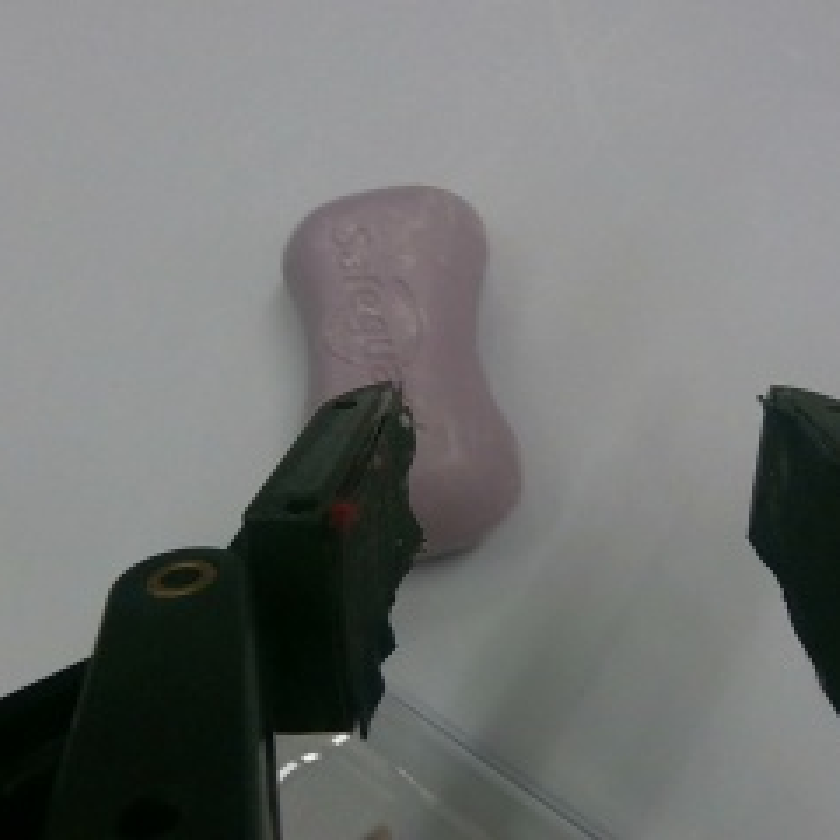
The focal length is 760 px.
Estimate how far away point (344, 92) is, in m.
0.236
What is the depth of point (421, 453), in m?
0.156
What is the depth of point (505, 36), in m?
0.239
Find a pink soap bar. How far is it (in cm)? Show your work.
Pixel: (386, 250)
Edges: (374, 194), (434, 553)
Span in pixels = sqrt((434 - 374)^2 + (553 - 194)^2) = 364 px
Physical span ≈ 8.4 cm
Distance from the camera = focal length * physical span / span in pixels = 760 * 8.4 / 364 = 17.5 cm
